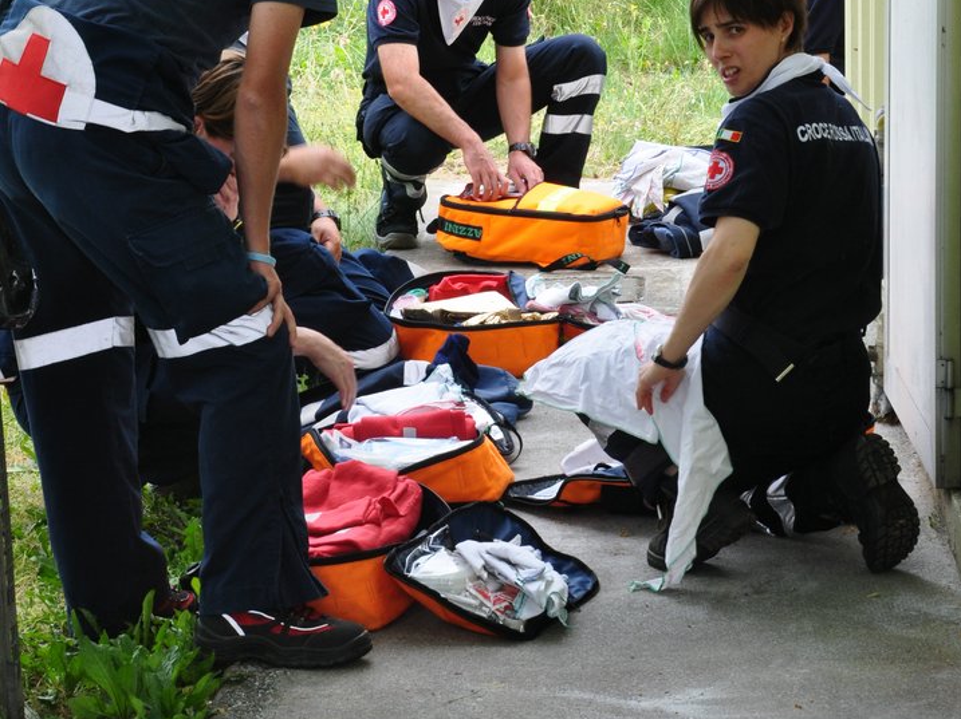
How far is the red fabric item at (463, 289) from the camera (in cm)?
561.7
